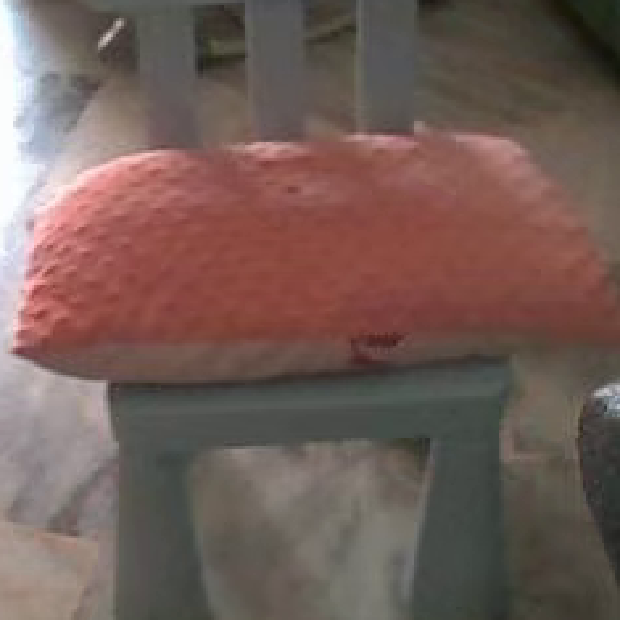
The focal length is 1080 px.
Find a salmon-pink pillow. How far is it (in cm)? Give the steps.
Location: (375, 249)
Opposite edges: (27, 278), (588, 236)
Apparent size = sqrt((588 - 27)^2 + (278 - 236)^2) = 563 px
True size: about 40.5 cm
Depth = focal length * true size / apparent size = 1080 * 40.5 / 563 = 77.7 cm
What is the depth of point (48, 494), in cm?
108.5
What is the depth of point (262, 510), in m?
1.048
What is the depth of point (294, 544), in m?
1.016
